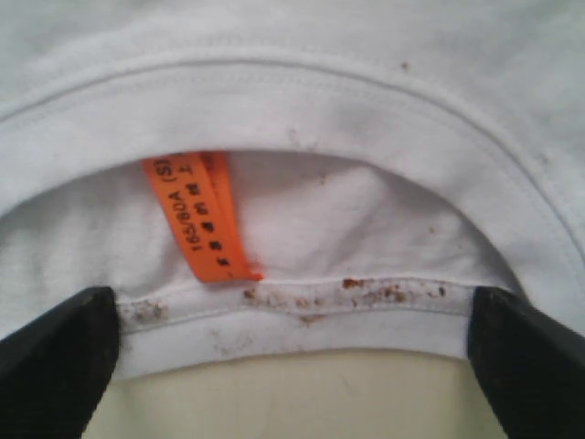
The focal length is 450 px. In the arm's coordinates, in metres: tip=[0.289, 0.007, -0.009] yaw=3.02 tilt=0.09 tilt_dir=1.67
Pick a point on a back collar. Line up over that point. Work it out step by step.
Back collar: pixel (302, 315)
Going straight down, the gripper lands at: (297, 319)
Offset right in the image: about 0.001 m
Offset up in the image: about 0.003 m
Image right, in the arm's axes = (cos(yaw), sin(yaw)) = (cos(3.02), sin(3.02)) = (-0.993, 0.121)
Image up, in the arm's axes = (-sin(yaw), cos(yaw)) = (-0.121, -0.993)
Move = offset right * image right + offset up * image up = 0.001 * (-0.993, 0.121) + 0.003 * (-0.121, -0.993) = (-0.001, -0.003) m
Goal = tip + move = (0.289, 0.007) + (-0.001, -0.003) = (0.288, 0.004) m
Length of the move = sqrt((-0.001)^2 + (-0.003)^2) = 0.003 m
Lined up before moving (within 0.02 m)? 0.003 < 0.02, so yes
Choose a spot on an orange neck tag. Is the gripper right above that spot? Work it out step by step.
Orange neck tag: pixel (206, 219)
Going straight down, the gripper lands at: (297, 319)
Offset right in the image: about -0.021 m
Offset up in the image: about 0.032 m
Image right, in the arm's axes = (cos(yaw), sin(yaw)) = (cos(3.02), sin(3.02)) = (-0.993, 0.121)
Image up, in the arm's axes = (-sin(yaw), cos(yaw)) = (-0.121, -0.993)
Move = offset right * image right + offset up * image up = -0.021 * (-0.993, 0.121) + 0.032 * (-0.121, -0.993) = (0.017, -0.034) m
Goal = tip + move = (0.289, 0.007) + (0.017, -0.034) = (0.306, -0.027) m
Length of the move = sqrt(0.017^2 + (-0.034)^2) = 0.038 m
Lined up (within 0.02 m)? 0.038 >= 0.02, so no
